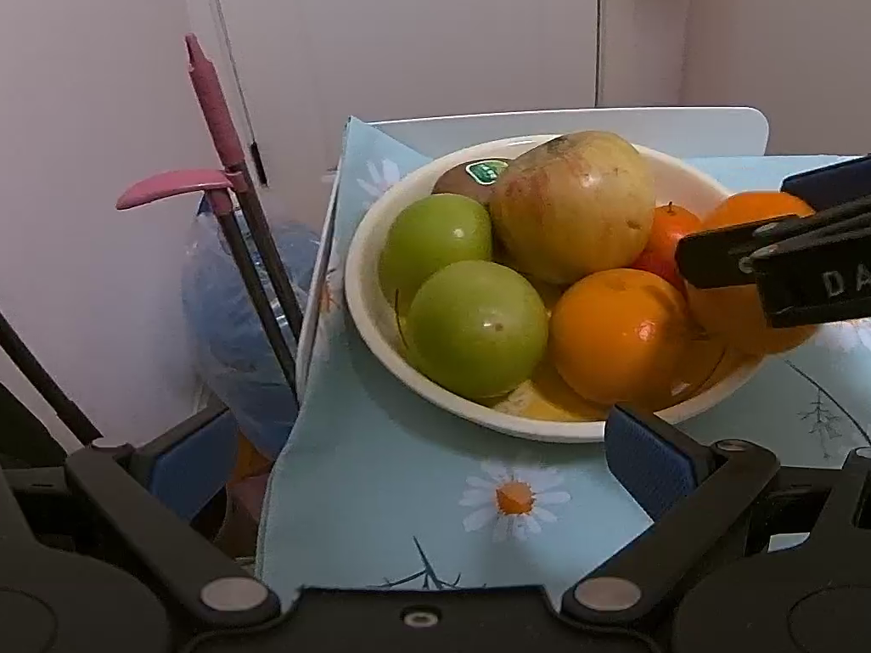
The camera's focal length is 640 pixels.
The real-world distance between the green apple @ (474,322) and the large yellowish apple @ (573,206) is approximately 6.4 centimetres.
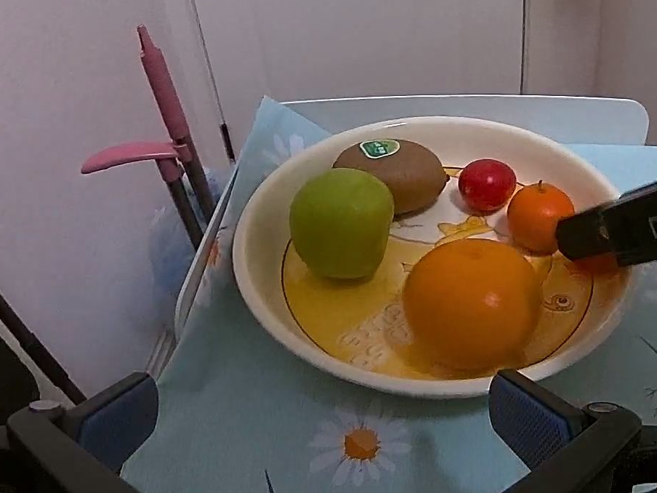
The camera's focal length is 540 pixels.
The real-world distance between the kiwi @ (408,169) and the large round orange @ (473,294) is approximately 10.6 centimetres.
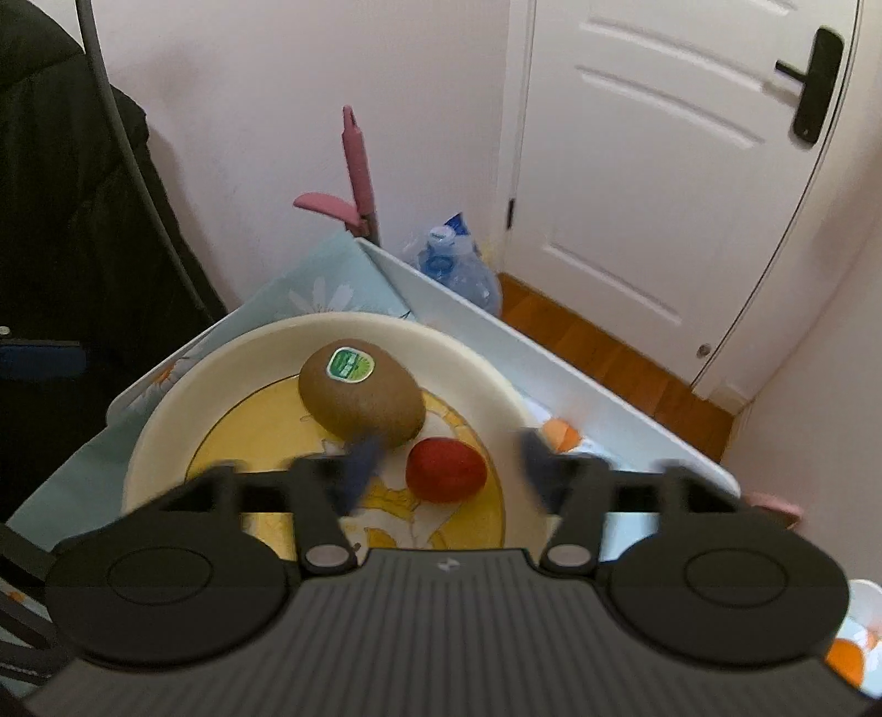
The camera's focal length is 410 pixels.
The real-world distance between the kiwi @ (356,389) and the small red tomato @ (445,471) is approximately 5.3 centimetres.
